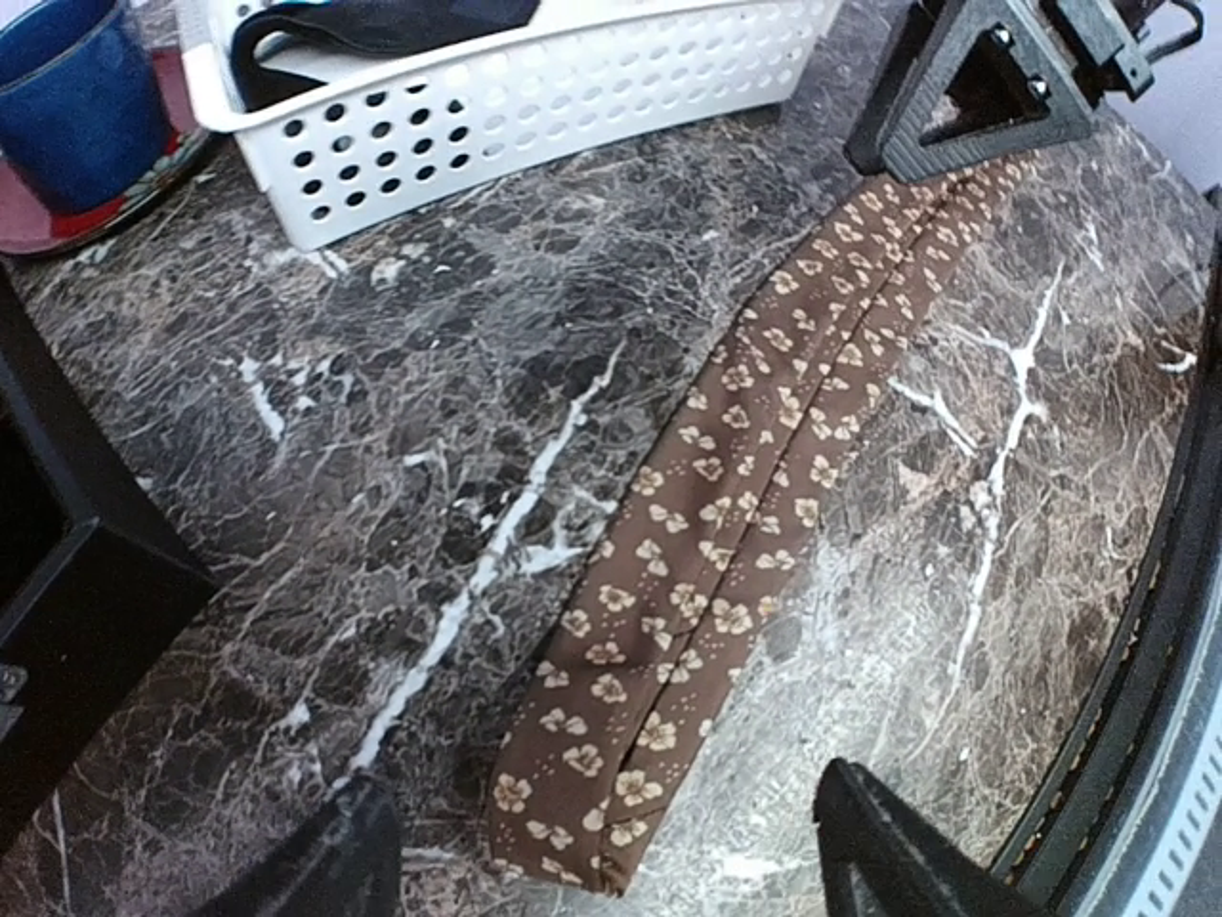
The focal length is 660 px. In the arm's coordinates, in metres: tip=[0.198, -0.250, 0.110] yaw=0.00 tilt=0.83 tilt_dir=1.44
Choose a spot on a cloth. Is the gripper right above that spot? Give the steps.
Cloth: pixel (694, 562)
Spot straight below the gripper: (570, 776)
Error right in the image ≈ 0.043 m
Error up in the image ≈ 0.065 m
Image right, in the arm's axes = (cos(yaw), sin(yaw)) = (cos(0.00), sin(0.00)) = (1.000, 0.000)
Image up, in the arm's axes = (-sin(yaw), cos(yaw)) = (0.000, 1.000)
Move = error right × image right + error up × image up = 0.043 × (1.000, 0.000) + 0.065 × (0.000, 1.000) = (0.043, 0.065) m
New position = tip + move = (0.198, -0.250) + (0.043, 0.065) = (0.241, -0.185) m
Length of the move = √(0.043² + 0.065²) = 0.078 m
Lined up (within 0.02 m)? 0.078 ≥ 0.02, so no
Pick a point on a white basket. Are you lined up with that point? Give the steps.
White basket: pixel (396, 134)
Spot straight below the gripper: (570, 776)
Error right in the image ≈ -0.066 m
Error up in the image ≈ 0.205 m
Image right, in the arm's axes = (cos(yaw), sin(yaw)) = (cos(0.00), sin(0.00)) = (1.000, 0.000)
Image up, in the arm's axes = (-sin(yaw), cos(yaw)) = (0.000, 1.000)
Move = error right × image right + error up × image up = -0.066 × (1.000, 0.000) + 0.205 × (0.000, 1.000) = (-0.066, 0.205) m
New position = tip + move = (0.198, -0.250) + (-0.066, 0.205) = (0.132, -0.045) m
Length of the move = √((-0.066)² + 0.205²) = 0.215 m
Lined up (within 0.02 m)? 0.215 ≥ 0.02, so no
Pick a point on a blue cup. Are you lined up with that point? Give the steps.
Blue cup: pixel (83, 113)
Spot straight below the gripper: (570, 776)
Error right in the image ≈ -0.213 m
Error up in the image ≈ 0.227 m
Image right, in the arm's axes = (cos(yaw), sin(yaw)) = (cos(0.00), sin(0.00)) = (1.000, 0.000)
Image up, in the arm's axes = (-sin(yaw), cos(yaw)) = (0.000, 1.000)
Move = error right × image right + error up × image up = -0.213 × (1.000, 0.000) + 0.227 × (0.000, 1.000) = (-0.213, 0.227) m
New position = tip + move = (0.198, -0.250) + (-0.213, 0.227) = (-0.015, -0.023) m
Length of the move = √((-0.213)² + 0.227²) = 0.311 m
Lined up (within 0.02 m)? 0.311 ≥ 0.02, so no
